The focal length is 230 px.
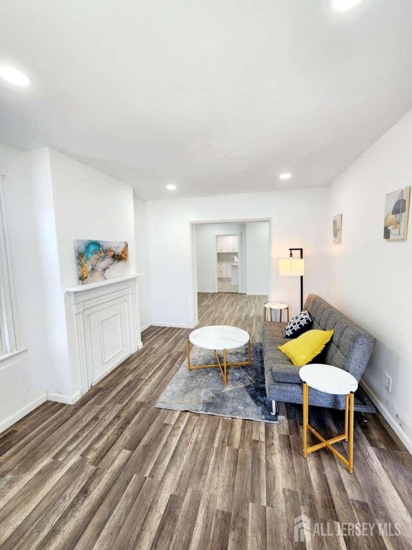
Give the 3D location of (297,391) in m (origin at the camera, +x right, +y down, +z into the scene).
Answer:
(0.75, 0.96, 1.92)

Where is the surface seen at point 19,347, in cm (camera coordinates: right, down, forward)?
(-174, 67, 217)

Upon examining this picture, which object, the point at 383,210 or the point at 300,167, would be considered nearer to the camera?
the point at 383,210

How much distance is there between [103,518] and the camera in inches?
53.0

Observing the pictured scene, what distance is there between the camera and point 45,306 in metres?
2.38

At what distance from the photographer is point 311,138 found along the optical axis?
2109 millimetres

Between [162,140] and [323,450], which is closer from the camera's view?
[323,450]

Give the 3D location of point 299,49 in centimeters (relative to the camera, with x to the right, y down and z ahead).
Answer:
(47, -113, 116)

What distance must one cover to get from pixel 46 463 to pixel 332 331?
2589mm

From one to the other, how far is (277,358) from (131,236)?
259cm

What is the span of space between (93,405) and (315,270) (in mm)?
3693

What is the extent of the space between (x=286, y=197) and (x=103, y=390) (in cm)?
387

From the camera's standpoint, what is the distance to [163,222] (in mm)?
4516

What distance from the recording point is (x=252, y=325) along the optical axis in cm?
466

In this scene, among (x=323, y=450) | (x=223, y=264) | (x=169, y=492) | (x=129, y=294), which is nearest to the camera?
(x=169, y=492)

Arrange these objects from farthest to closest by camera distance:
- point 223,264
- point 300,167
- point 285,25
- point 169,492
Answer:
1. point 223,264
2. point 300,167
3. point 169,492
4. point 285,25

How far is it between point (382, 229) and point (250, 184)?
199cm

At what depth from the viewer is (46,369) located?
8.00 ft

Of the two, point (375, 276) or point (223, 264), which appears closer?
point (375, 276)

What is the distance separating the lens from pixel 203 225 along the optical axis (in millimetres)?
7664

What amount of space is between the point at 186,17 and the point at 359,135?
1.80 meters

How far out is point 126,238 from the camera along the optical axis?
339cm

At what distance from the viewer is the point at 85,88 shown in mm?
1391
